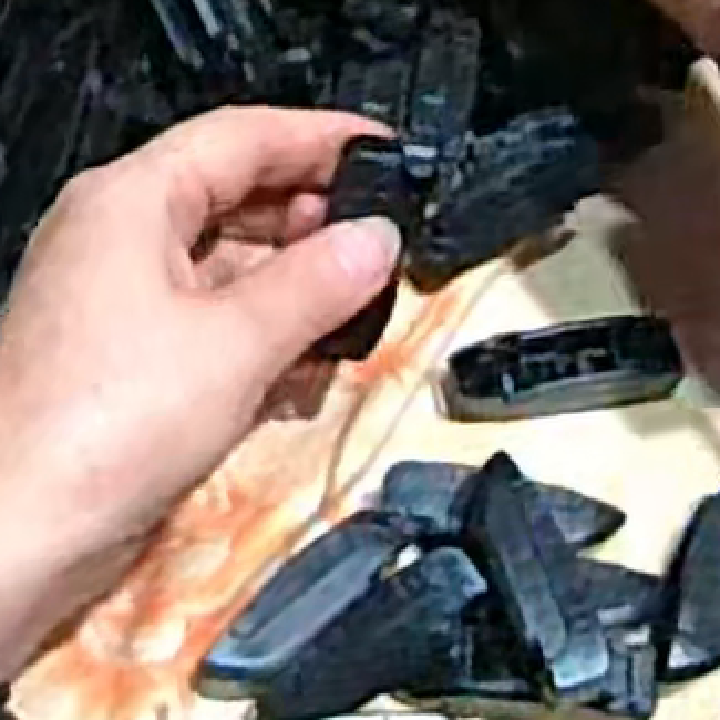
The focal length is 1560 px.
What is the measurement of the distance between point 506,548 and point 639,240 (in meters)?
0.118

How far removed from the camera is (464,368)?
39.2 cm

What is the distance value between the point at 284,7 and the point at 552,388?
11.6 cm

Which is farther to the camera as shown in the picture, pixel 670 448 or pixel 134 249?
pixel 670 448

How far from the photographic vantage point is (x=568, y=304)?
412 mm

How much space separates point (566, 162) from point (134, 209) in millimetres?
130

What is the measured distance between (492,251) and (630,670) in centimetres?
10.8

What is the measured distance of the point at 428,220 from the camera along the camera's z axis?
1.302 ft

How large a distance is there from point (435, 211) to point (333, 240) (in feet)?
0.235

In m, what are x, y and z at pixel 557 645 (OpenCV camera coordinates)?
(0.041, 0.060, 0.329)

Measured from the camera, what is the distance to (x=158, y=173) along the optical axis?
31.8cm

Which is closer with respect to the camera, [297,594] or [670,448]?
[297,594]

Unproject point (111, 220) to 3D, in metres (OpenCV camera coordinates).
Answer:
(-0.049, -0.027, 0.305)

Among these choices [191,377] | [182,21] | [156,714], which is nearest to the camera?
[191,377]

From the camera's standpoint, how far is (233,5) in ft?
1.231

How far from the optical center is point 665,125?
0.420m

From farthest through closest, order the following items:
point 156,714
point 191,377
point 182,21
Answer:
point 182,21
point 156,714
point 191,377

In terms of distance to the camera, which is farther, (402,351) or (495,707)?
(402,351)

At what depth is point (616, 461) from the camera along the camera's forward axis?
1.295 ft

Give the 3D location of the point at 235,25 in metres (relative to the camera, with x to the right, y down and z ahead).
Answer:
(-0.030, -0.079, 0.374)

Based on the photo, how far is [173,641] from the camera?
343 mm

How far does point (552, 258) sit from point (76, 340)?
0.169 meters

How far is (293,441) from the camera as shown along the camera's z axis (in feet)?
1.248
